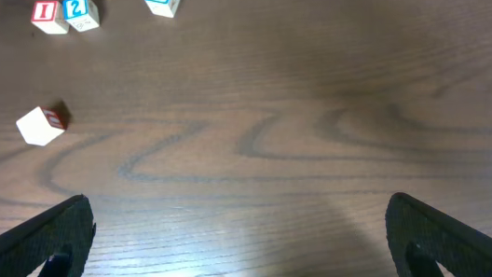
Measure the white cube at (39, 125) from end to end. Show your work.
Physical size ~ 3.8 cm
Endpoints: (30, 112), (50, 140)
Apparent size = sqrt((50 - 30)**2 + (140 - 112)**2) = 34 px
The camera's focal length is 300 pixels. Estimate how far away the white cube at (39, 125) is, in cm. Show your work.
Depth = focal length * physical size / apparent size = 300 * 3.8 / 34 = 33.5 cm
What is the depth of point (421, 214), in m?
0.08
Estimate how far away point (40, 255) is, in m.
0.07
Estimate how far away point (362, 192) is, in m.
0.32
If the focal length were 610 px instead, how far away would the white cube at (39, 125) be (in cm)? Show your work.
Depth = focal length * physical size / apparent size = 610 * 3.8 / 34 = 68.2 cm
